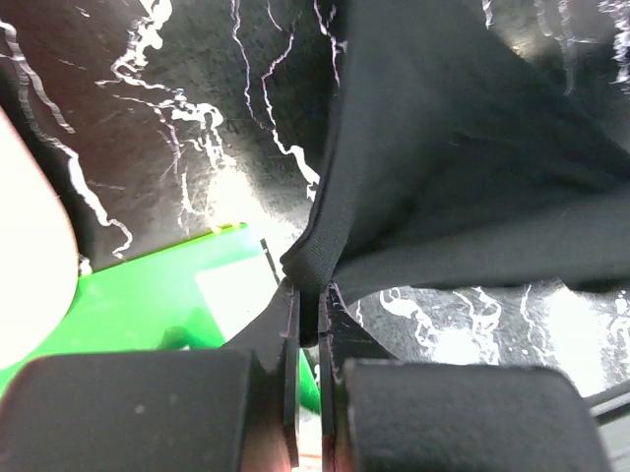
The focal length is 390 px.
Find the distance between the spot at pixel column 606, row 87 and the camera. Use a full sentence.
The range from the camera to the spot at pixel column 606, row 87 is 10.7 in.

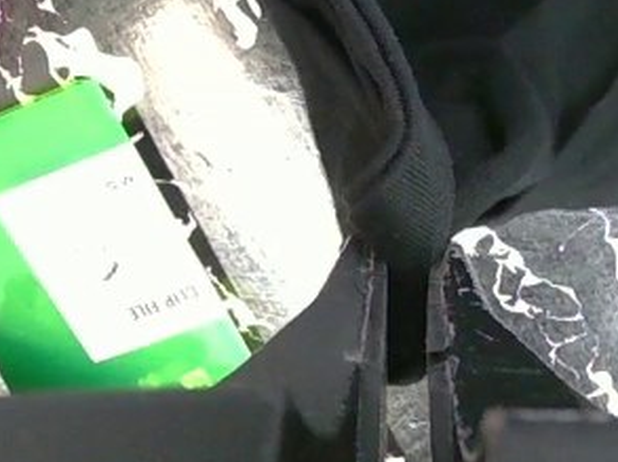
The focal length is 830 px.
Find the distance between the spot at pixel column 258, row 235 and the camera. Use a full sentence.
The range from the camera to the spot at pixel column 258, row 235 is 12.1 in.

